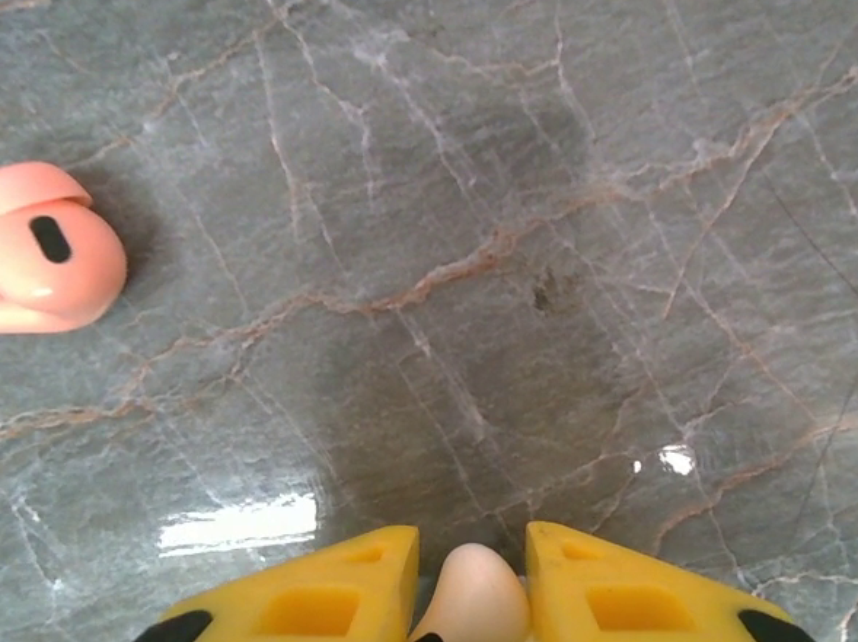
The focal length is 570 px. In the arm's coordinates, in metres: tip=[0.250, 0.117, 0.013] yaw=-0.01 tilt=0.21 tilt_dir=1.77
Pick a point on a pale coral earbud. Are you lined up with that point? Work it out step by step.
Pale coral earbud: pixel (478, 604)
Spot straight below the gripper: (474, 548)
Gap right in the picture ≈ 0.000 m
Gap up in the picture ≈ -0.003 m
Picture right, in the arm's axes = (cos(yaw), sin(yaw)) = (cos(-0.01), sin(-0.01)) = (1.000, -0.010)
Picture up, in the arm's axes = (-sin(yaw), cos(yaw)) = (0.010, 1.000)
Move = gap right × picture right + gap up × picture up = 0.000 × (1.000, -0.010) + (-0.003) × (0.010, 1.000) = (0.000, -0.003) m
Goal = tip + move = (0.250, 0.117) + (0.000, -0.003) = (0.250, 0.114) m
Distance to move = √(0.000² + (-0.003)²) = 0.003 m
Lined up (within 0.02 m)? 0.003 < 0.02, so yes
